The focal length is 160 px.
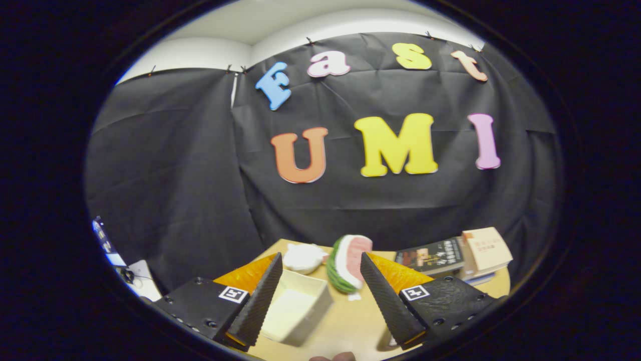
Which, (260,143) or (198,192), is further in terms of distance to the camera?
(260,143)

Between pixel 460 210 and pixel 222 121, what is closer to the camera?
pixel 460 210

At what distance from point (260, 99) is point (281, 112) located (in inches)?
9.52

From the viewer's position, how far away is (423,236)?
644 millimetres

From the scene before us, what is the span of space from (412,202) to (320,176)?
0.461 meters

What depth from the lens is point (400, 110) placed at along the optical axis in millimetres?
592

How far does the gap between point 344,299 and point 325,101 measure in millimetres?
974

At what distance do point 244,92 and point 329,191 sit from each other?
1.001m

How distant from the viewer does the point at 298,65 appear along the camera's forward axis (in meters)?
0.710

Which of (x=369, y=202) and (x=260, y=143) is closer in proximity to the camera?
(x=369, y=202)

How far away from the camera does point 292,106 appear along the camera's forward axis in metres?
0.785

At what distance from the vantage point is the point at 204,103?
0.692m

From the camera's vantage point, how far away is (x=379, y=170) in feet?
2.259

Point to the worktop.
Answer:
(346,326)

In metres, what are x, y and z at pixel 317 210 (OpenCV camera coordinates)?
(-0.041, 0.165, 0.827)

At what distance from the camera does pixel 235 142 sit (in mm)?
933

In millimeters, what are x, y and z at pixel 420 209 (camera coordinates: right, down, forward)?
(438, 140, 636)

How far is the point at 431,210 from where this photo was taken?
24.27 inches
